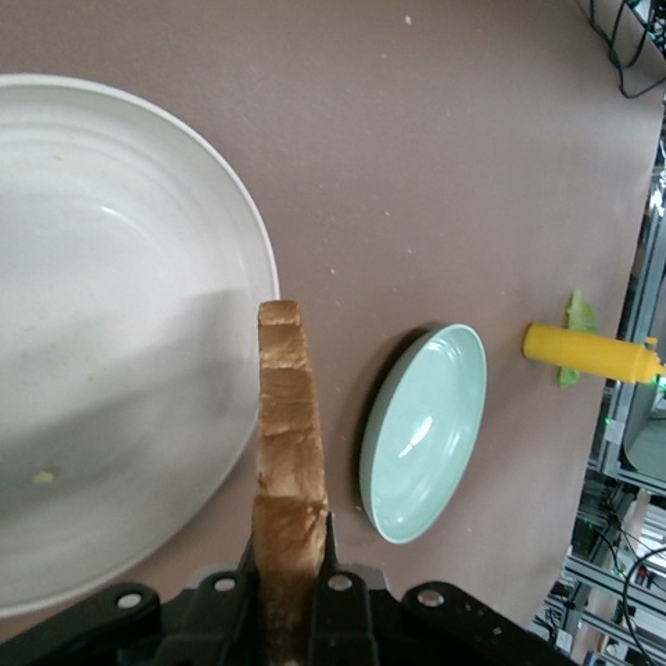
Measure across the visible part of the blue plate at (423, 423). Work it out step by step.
Actual span ≈ 19.5 cm
Opposite edges: (384, 536), (459, 325)
Span in the image = sqrt((459 - 384)^2 + (536 - 325)^2) = 224 px
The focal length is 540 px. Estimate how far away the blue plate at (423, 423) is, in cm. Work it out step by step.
Distance from the camera = focal length * actual span / span in the image = 540 * 19.5 / 224 = 47.0 cm
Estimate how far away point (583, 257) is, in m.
0.873
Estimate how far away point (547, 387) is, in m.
0.880
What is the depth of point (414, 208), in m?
0.419
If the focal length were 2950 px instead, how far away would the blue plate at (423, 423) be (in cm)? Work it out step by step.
Distance from the camera = focal length * actual span / span in the image = 2950 * 19.5 / 224 = 256.8 cm
